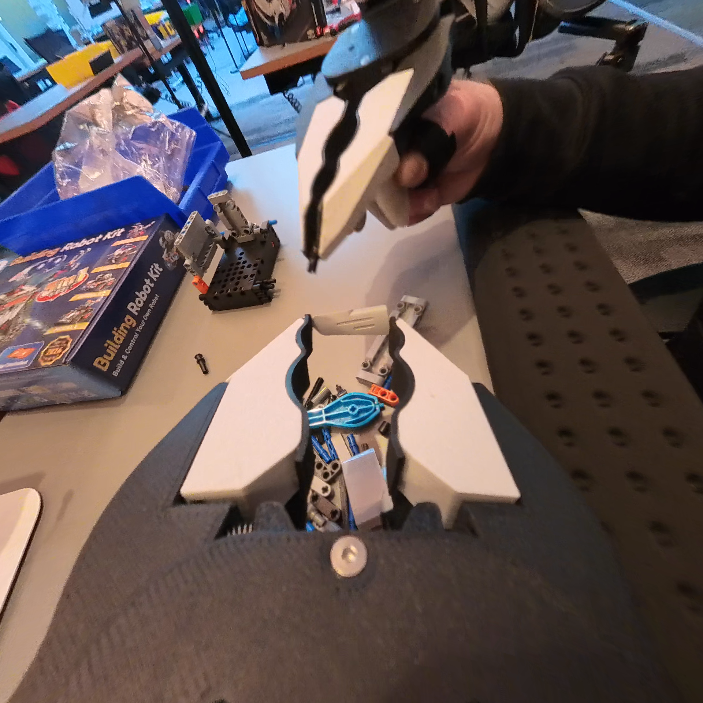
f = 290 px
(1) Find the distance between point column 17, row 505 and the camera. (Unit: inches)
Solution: 9.9 in from the camera.
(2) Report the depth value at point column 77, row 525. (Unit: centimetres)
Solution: About 23.0 cm from the camera.
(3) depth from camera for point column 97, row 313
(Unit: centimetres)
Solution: About 28.0 cm from the camera.
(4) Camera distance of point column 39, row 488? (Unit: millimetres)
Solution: Looks like 259 mm.
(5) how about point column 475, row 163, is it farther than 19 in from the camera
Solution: No
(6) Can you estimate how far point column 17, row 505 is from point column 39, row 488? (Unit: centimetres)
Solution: About 1.6 cm, straight-line.
